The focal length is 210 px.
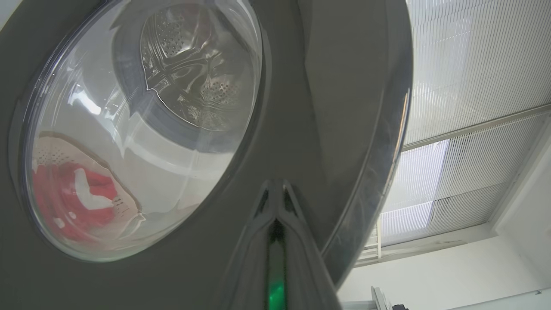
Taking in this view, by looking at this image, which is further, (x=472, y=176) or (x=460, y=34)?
(x=472, y=176)

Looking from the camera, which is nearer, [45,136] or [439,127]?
[45,136]

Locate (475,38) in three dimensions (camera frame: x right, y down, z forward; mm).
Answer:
(1278, -831, 1278)

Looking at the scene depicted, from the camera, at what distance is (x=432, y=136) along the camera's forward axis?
1800mm

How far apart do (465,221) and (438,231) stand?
0.365 meters

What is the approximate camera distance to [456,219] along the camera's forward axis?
2.723 metres

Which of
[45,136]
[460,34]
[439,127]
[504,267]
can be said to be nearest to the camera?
[45,136]

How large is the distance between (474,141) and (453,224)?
4.958 feet

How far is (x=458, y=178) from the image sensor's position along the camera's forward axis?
2193 millimetres

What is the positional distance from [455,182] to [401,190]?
0.595 meters

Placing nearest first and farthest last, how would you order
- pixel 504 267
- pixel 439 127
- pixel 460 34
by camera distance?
pixel 460 34 < pixel 439 127 < pixel 504 267

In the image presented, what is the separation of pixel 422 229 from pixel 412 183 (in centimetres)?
108.4

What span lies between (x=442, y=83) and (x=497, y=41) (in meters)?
0.385

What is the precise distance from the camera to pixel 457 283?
2494mm

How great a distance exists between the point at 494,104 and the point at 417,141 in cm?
62.7

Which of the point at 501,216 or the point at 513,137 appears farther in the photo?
the point at 501,216

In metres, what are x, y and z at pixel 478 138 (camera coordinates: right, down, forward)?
(1.827, -0.253, 1.844)

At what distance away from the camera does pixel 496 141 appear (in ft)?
6.125

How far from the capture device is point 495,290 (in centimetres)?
233.3

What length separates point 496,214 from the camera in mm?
2648

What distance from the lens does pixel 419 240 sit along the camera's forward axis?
9.641ft

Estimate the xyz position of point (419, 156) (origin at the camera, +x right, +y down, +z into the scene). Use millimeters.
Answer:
(1338, -99, 1959)

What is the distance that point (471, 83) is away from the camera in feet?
4.898
